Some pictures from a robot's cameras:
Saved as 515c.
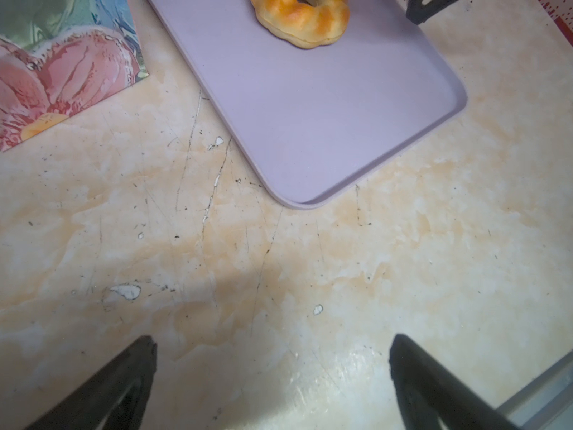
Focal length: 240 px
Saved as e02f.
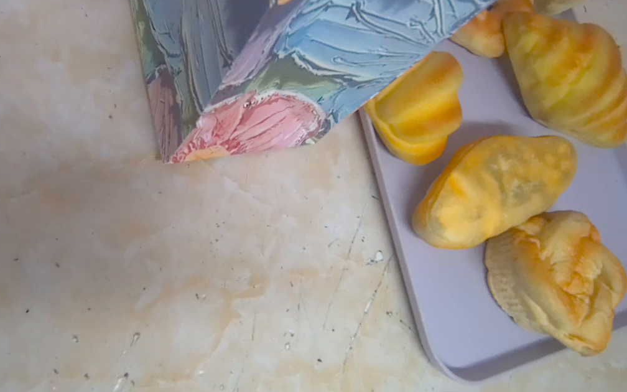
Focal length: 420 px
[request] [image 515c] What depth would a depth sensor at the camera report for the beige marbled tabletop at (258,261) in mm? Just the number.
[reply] 172
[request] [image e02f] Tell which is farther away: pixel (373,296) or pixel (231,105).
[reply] pixel (373,296)
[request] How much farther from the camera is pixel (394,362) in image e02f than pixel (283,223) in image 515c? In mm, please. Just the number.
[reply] 105
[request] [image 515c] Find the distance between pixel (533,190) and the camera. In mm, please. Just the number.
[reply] 283
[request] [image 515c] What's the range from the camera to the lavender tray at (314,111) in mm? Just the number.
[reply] 224
